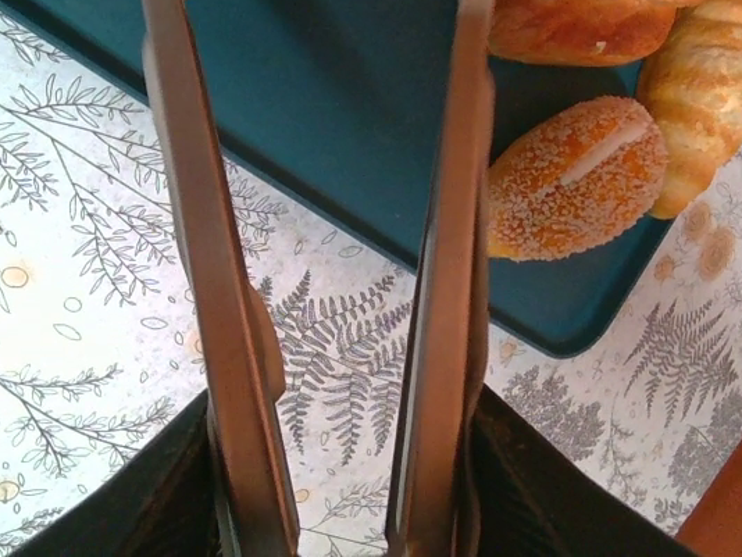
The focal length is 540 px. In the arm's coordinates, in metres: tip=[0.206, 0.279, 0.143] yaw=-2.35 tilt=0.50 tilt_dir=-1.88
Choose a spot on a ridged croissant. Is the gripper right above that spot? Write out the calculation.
Ridged croissant: pixel (707, 84)
Spot straight below the gripper: (342, 409)
Offset right in the image: about 0.247 m
Offset up in the image: about 0.054 m
Image right, in the arm's axes = (cos(yaw), sin(yaw)) = (cos(-2.35), sin(-2.35)) = (-0.703, -0.711)
Image up, in the arm's axes = (-sin(yaw), cos(yaw)) = (0.711, -0.703)
Move = offset right * image right + offset up * image up = 0.247 * (-0.703, -0.711) + 0.054 * (0.711, -0.703) = (-0.135, -0.214) m
Goal = tip + move = (0.206, 0.279) + (-0.135, -0.214) = (0.071, 0.065) m
Distance to move = sqrt((-0.135)^2 + (-0.214)^2) = 0.253 m
Lined up (within 0.02 m)? 0.253 >= 0.02, so no
